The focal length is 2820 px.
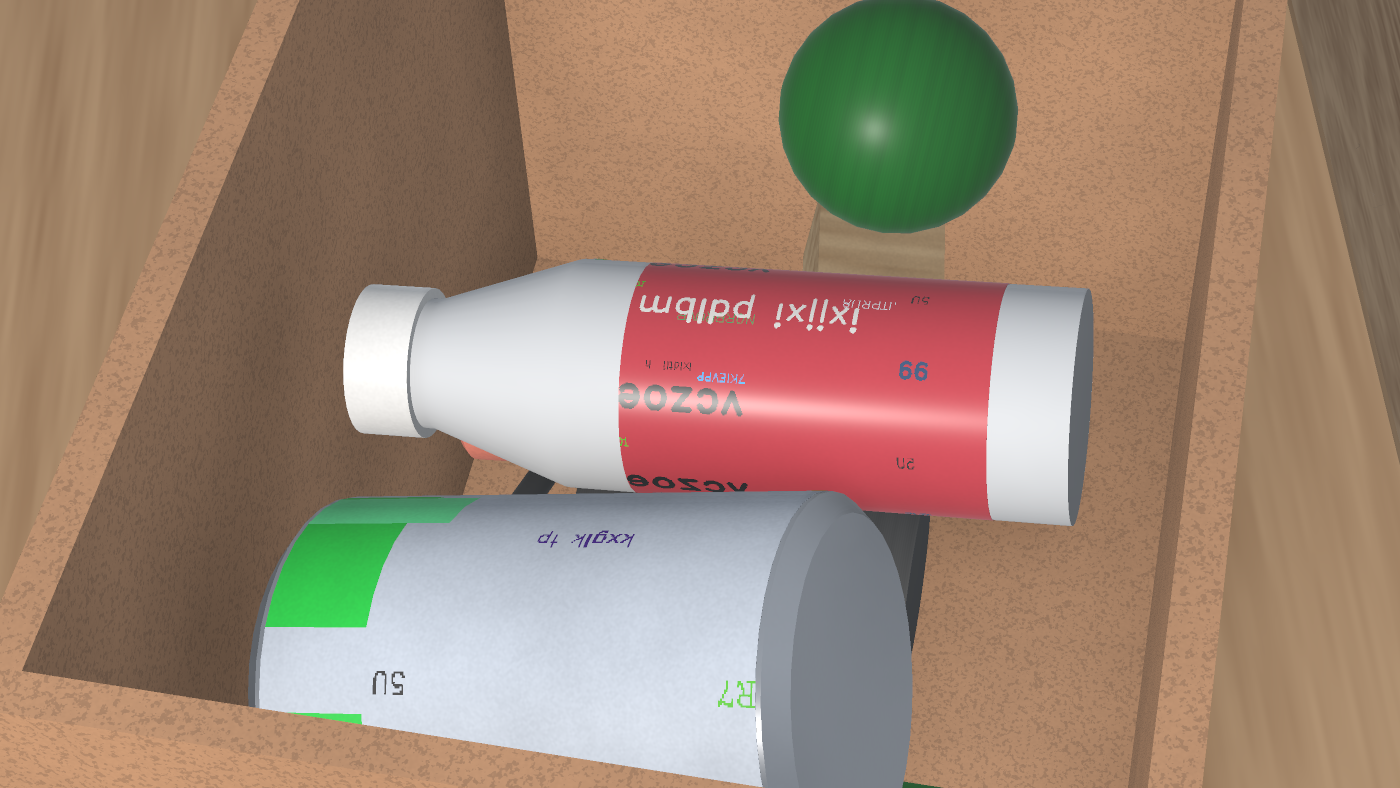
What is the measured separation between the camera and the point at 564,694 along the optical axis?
0.504 metres

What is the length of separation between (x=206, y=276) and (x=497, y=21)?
21.1 cm

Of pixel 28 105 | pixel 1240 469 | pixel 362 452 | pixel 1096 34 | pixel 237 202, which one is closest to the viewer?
pixel 237 202

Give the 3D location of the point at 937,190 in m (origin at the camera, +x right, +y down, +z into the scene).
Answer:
(0.055, -0.047, 0.654)

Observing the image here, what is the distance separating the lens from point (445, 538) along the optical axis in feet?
1.738

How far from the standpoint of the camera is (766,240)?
77.9 cm

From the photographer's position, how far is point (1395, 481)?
74.8 cm

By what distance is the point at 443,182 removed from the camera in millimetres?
690

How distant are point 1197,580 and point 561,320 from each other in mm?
137

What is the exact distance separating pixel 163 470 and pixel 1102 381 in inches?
12.82

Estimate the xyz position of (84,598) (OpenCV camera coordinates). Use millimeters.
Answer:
(-106, 35, 488)

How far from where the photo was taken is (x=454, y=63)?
0.685 metres

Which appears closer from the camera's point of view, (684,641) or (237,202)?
(684,641)

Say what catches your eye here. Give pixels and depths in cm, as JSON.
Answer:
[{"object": "bottle", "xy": [746, 383], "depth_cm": 52.7}]

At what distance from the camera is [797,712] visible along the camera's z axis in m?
0.494

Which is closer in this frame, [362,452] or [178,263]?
[178,263]

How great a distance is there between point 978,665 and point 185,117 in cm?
30.3

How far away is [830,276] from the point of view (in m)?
0.540
